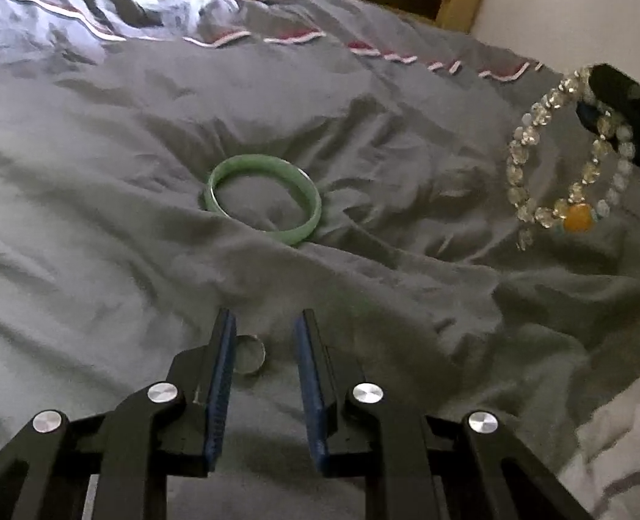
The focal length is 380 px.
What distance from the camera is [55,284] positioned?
0.144 metres

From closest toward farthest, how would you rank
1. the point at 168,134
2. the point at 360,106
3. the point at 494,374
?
the point at 494,374 → the point at 168,134 → the point at 360,106

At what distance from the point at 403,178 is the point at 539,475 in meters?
0.245

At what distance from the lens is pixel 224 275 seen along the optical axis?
0.179 m

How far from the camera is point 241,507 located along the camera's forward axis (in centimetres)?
12.1

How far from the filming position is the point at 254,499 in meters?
0.125

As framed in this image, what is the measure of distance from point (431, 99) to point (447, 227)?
0.190 meters

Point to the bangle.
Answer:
(264, 199)

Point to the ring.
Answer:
(251, 354)

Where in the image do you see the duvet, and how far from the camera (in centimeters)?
(88,194), 16.6 centimeters

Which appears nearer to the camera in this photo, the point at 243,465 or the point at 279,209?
the point at 243,465

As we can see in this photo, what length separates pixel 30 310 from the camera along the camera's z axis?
0.429 feet

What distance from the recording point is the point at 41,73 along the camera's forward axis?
24.1cm

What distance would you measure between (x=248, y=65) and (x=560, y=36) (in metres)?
0.760

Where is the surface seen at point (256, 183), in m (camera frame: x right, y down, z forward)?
(-0.041, -0.050, 0.243)

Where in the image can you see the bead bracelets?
(571, 170)

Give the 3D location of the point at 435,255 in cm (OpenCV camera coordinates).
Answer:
(8.0, -0.3, 25.3)

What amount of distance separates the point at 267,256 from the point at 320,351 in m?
0.098

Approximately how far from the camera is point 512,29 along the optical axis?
723 millimetres

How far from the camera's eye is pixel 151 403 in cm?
7.2

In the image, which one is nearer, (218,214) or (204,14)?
(218,214)
